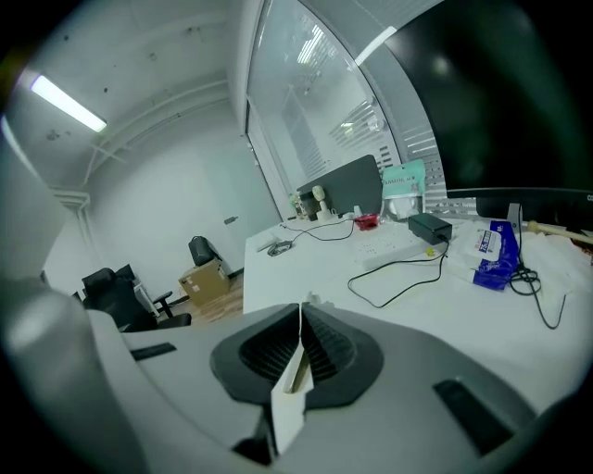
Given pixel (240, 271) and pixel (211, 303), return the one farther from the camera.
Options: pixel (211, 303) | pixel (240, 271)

pixel (240, 271)

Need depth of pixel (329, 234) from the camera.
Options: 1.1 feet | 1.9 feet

1.9 feet

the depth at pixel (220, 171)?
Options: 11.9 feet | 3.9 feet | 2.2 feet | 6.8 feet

6.8 feet

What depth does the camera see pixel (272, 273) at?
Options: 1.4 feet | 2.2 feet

1.4 feet

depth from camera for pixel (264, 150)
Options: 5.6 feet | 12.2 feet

5.6 feet

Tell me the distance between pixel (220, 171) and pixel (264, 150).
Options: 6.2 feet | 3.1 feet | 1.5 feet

3.1 feet

